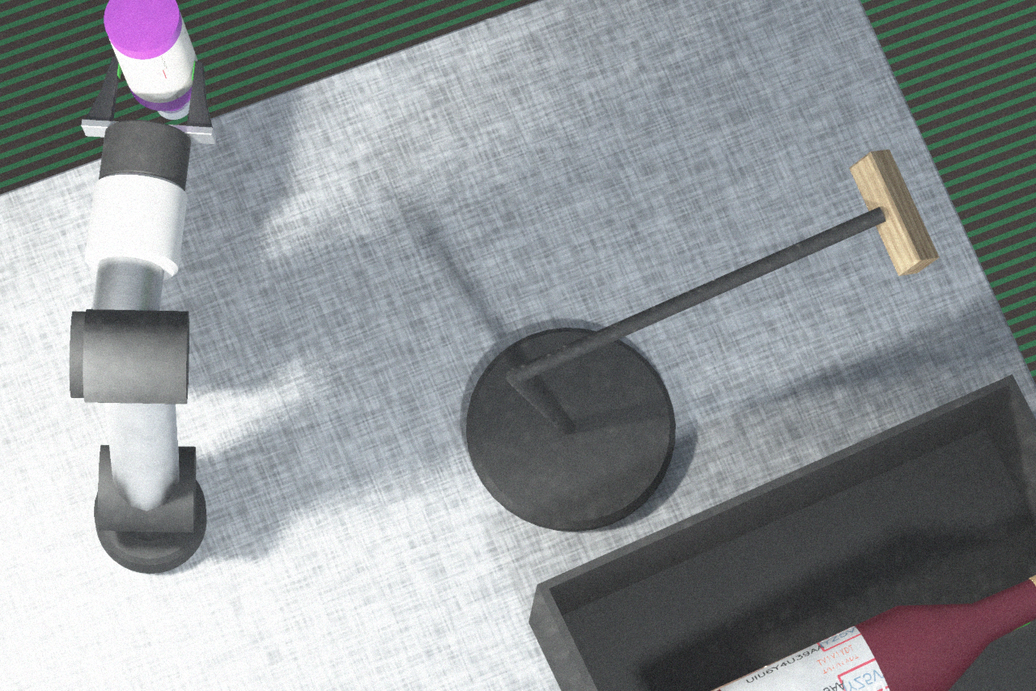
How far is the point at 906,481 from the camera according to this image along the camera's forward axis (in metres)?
3.366

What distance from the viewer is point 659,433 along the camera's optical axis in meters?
3.352

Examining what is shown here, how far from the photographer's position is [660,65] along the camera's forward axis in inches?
136.33

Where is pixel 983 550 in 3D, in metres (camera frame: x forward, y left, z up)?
(3.353, -0.363, -0.160)

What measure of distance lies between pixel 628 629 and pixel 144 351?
53.7 cm

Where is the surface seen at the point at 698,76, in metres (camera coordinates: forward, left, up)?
(3.461, -0.145, 0.216)

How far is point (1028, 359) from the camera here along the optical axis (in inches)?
166.24

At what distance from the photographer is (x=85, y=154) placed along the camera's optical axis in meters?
4.236

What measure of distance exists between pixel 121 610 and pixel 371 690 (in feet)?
0.663

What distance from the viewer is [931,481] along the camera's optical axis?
3.367 meters

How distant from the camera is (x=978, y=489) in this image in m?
3.367

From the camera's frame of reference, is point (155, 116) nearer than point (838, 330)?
No

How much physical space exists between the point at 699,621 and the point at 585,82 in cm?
45.2

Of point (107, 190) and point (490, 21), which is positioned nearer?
point (107, 190)

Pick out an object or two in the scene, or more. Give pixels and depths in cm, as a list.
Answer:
- bottle (153,52): 321.2 cm

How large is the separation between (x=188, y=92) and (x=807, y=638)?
636 mm

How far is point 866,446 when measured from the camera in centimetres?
325.1

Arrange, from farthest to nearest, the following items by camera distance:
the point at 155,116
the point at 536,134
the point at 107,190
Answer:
the point at 155,116 → the point at 536,134 → the point at 107,190
